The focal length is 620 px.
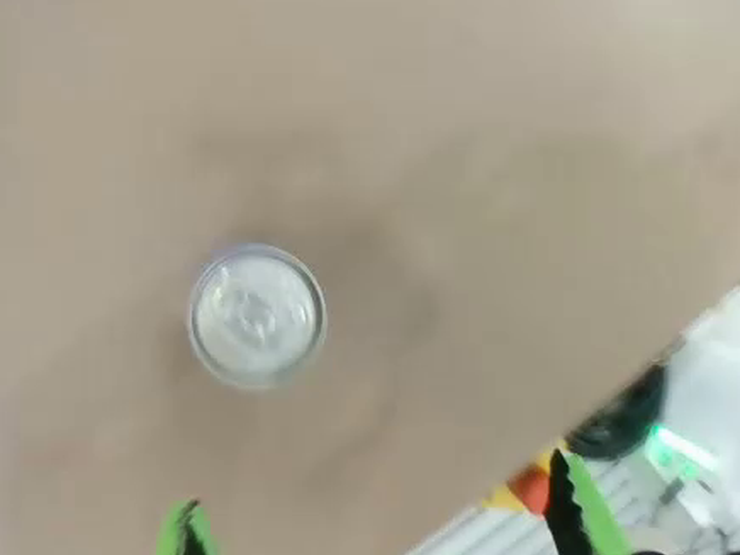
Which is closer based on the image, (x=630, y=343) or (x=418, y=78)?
(x=418, y=78)

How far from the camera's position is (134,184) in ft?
1.107

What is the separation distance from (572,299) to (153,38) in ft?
1.066

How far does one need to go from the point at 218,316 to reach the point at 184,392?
147 millimetres

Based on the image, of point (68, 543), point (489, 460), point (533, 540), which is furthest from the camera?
point (533, 540)

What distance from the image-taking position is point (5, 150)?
1.033ft

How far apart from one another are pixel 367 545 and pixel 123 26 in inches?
14.51

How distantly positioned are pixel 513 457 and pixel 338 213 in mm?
210

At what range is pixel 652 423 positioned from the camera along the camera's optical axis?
1.898ft

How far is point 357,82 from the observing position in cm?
36.7

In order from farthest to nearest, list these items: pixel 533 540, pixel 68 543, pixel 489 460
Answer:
pixel 533 540, pixel 489 460, pixel 68 543

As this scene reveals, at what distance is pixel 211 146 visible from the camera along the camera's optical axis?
0.348 meters

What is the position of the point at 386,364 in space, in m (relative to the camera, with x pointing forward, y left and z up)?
(0.385, -0.010, -0.054)

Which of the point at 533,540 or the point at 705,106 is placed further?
the point at 533,540

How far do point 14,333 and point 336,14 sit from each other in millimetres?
274

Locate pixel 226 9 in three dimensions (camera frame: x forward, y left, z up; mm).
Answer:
(342, 87, 163)

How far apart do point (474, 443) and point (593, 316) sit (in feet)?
0.412

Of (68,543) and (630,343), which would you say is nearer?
(68,543)

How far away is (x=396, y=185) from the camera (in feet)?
1.241

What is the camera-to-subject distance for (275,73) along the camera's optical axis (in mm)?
353

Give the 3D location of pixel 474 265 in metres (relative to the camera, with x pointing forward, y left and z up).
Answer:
(0.395, -0.068, 0.008)

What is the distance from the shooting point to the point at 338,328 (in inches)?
14.78

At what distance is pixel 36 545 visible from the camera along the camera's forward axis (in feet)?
1.091
